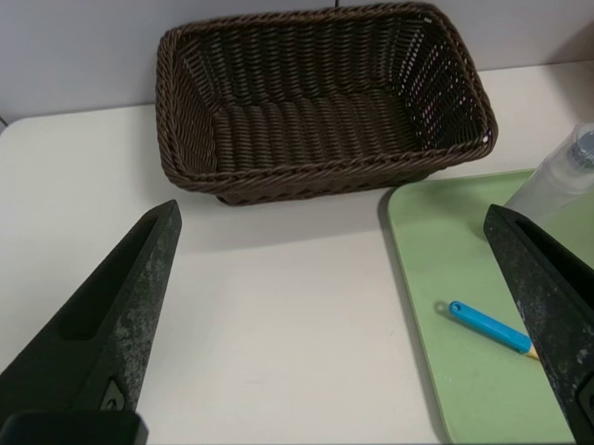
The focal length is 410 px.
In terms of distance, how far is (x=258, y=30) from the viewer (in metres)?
0.426

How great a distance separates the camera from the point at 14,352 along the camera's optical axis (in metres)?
0.372

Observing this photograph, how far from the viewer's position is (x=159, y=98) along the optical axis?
1.227 feet

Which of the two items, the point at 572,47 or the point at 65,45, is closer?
the point at 65,45

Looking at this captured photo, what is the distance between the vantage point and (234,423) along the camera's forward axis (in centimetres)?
34.3

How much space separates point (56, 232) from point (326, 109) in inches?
12.90

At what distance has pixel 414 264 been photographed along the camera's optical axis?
1.338 ft

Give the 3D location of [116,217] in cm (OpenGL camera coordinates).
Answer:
(-19.2, 0.6, -43.8)

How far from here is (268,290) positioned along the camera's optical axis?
398mm

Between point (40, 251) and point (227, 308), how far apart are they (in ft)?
0.679

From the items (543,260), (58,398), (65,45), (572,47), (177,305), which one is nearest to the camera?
(58,398)

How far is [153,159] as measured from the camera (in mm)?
473

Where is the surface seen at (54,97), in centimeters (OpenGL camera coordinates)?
(-28.7, 14.8, -48.5)

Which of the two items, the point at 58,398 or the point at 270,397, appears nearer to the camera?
the point at 58,398

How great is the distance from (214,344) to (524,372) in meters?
0.279

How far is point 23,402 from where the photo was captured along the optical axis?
6.3 cm

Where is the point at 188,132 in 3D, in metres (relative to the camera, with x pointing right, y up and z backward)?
(-0.106, 0.088, -0.403)

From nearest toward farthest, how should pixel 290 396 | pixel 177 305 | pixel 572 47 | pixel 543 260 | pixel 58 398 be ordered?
pixel 58 398
pixel 543 260
pixel 290 396
pixel 177 305
pixel 572 47

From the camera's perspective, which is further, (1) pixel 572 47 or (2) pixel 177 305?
(1) pixel 572 47

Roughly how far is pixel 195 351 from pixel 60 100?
1.134 feet

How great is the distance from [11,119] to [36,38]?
13.7cm

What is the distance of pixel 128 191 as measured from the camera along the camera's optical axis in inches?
17.88

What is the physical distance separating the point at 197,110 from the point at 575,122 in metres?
0.453
